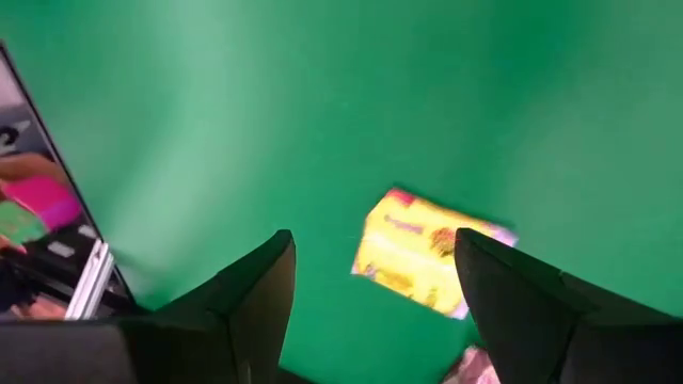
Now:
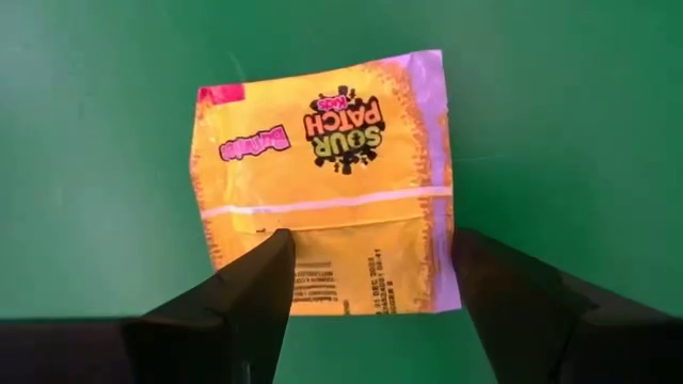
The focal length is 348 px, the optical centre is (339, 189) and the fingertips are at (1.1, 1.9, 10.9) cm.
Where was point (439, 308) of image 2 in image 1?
[452, 317]
